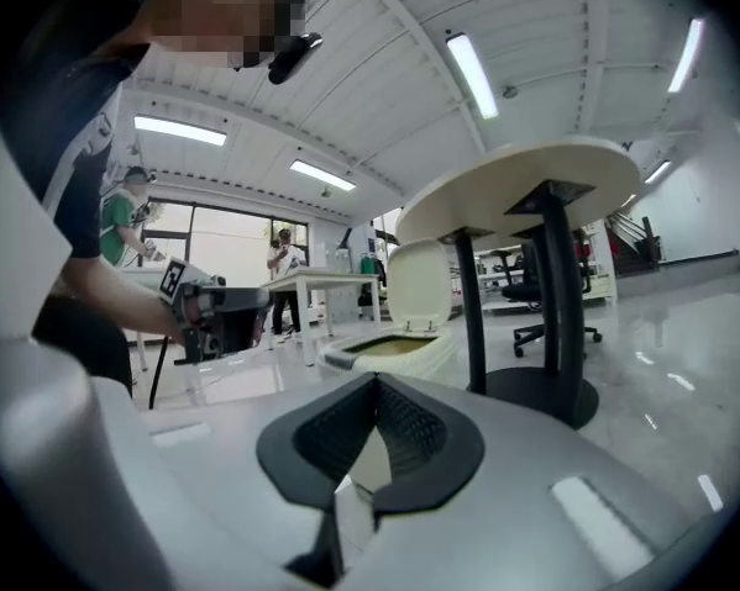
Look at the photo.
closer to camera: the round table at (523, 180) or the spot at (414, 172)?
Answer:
The round table at (523, 180)
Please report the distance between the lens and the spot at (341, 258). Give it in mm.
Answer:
4260 mm
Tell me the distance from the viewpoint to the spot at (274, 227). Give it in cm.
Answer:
377.0 cm
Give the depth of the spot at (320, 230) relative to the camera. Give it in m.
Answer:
4.348 m
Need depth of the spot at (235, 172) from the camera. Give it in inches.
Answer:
93.4 in
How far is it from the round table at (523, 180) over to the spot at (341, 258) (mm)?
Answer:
4159 mm
